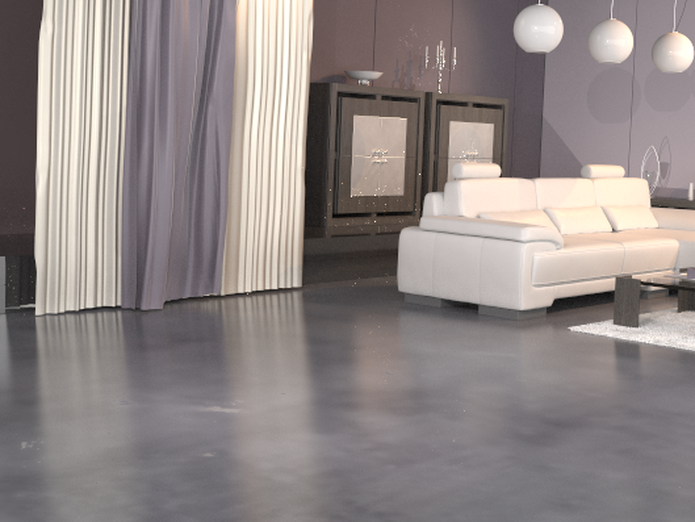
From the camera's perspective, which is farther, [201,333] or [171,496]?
[201,333]

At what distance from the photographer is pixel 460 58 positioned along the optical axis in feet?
33.7

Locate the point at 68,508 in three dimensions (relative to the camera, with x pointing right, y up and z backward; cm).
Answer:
(-72, -64, -317)

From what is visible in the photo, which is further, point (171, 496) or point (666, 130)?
point (666, 130)

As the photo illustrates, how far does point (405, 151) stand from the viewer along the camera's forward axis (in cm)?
925

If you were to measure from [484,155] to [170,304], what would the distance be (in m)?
4.11

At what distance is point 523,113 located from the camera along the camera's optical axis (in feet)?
36.3

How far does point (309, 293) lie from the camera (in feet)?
24.0

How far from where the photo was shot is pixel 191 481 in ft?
11.2

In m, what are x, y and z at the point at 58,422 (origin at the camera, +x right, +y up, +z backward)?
(-0.96, -0.54, -4.04)

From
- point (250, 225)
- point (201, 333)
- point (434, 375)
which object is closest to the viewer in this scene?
point (434, 375)

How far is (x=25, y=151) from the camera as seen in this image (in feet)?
24.0

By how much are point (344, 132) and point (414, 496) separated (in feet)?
18.6

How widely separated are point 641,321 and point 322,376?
7.95 ft

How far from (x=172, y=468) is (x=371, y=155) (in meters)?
5.66

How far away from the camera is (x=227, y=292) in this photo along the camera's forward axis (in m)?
7.09

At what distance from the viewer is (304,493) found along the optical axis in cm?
332

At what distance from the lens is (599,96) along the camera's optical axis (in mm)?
10833

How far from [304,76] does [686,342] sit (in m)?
2.96

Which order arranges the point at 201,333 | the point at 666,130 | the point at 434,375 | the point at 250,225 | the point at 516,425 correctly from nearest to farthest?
the point at 516,425 → the point at 434,375 → the point at 201,333 → the point at 250,225 → the point at 666,130

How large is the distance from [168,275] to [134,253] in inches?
12.9

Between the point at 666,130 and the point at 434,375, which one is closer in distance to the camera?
the point at 434,375

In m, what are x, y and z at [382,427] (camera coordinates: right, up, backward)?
(0.13, -0.57, -4.07)
